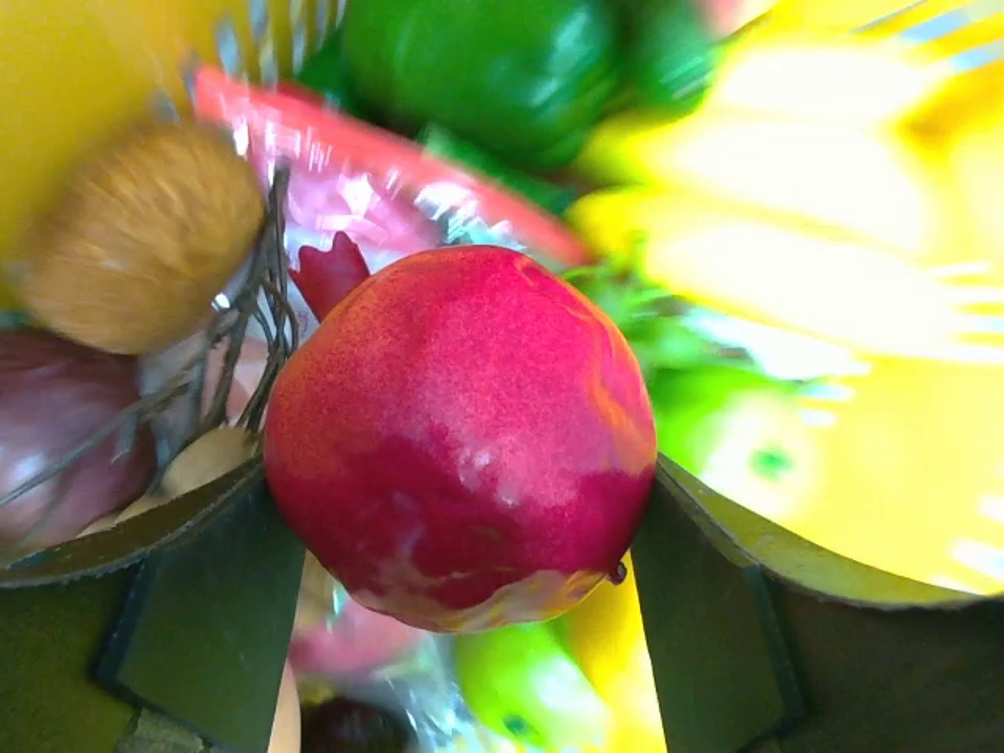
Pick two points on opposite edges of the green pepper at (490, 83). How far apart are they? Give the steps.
Actual size ~ 9.7 cm
Edges: (352, 83), (615, 83)
Apparent size = 615 - 352 = 263 px
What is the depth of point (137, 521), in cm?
9.1
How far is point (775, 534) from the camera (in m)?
0.09
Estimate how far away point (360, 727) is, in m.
0.24
